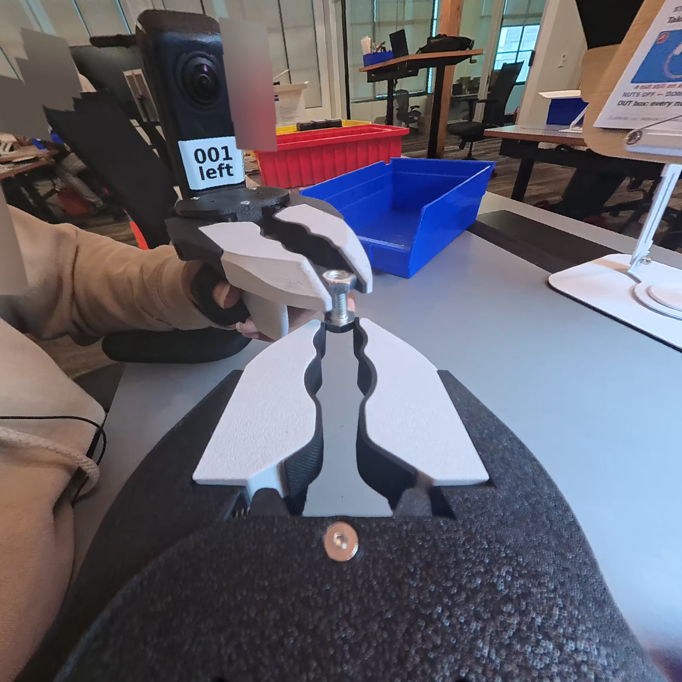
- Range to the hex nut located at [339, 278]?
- 120 mm
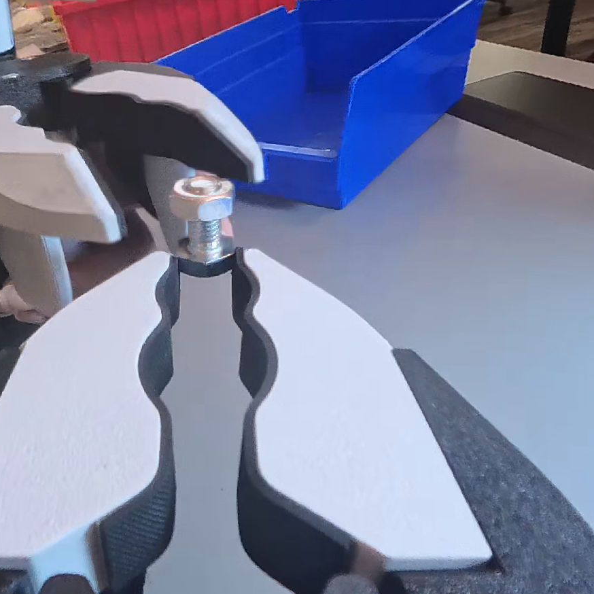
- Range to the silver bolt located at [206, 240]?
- 123 mm
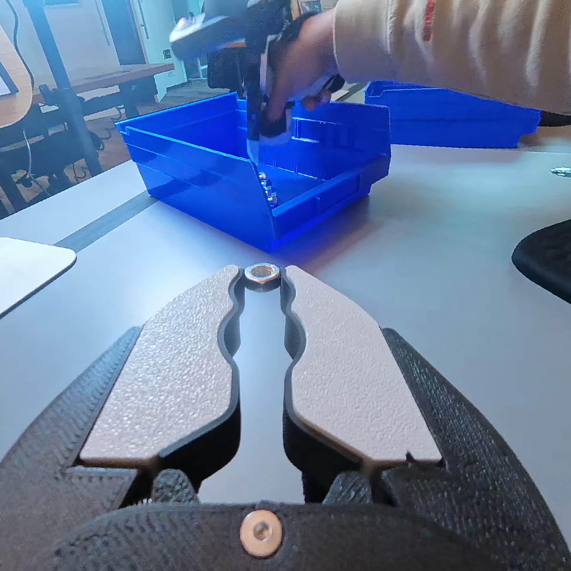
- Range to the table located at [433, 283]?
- 323 mm
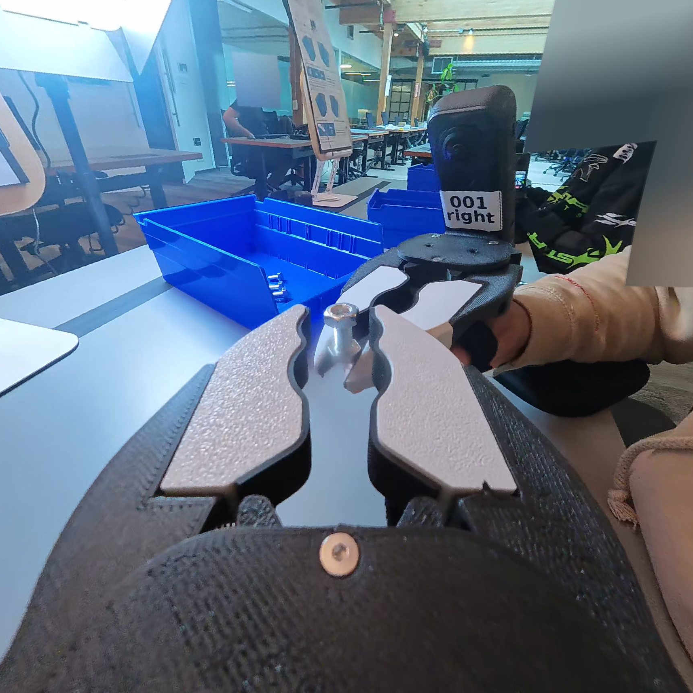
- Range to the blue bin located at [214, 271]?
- 381 mm
